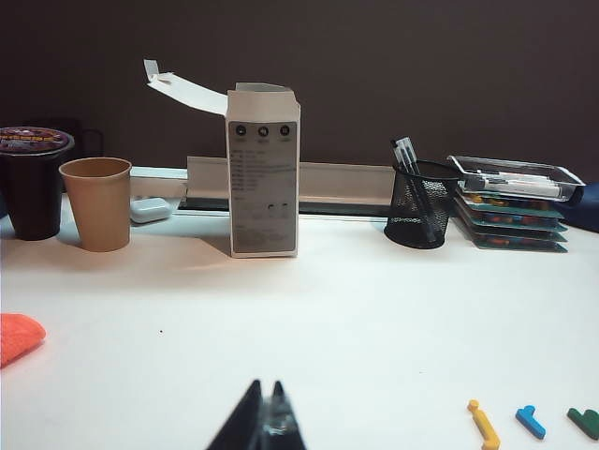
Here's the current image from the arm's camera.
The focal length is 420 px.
Only counting the approach direction, the yellow letter at (484, 424) is forward of the fingertip plane by 0.13 m.
Looking through the wrist camera, the vertical separation between the gripper's forward line and the yellow letter at (484, 424) is 0.19 m down.
Relative to my fingers, the yellow letter at (484, 424) is on my right.
